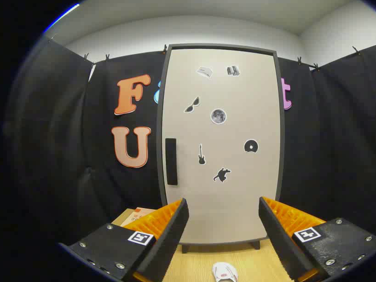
<question>I need to know which is nearer the camera, the spot at 142,105 or the spot at 208,45.</question>
<answer>the spot at 208,45</answer>
<question>Depth reading at the spot at 183,152? Measure in mm.</question>
<answer>around 409 millimeters</answer>
<question>How far would I have to move to get from the spot at 136,238 to the spot at 216,27 in a straight line? Measure in mm.</question>
<answer>around 1827 millimeters</answer>
<question>I'm trying to figure out if the spot at 216,27 or the spot at 136,238 is closer to the camera. Which?</question>
<answer>the spot at 136,238</answer>
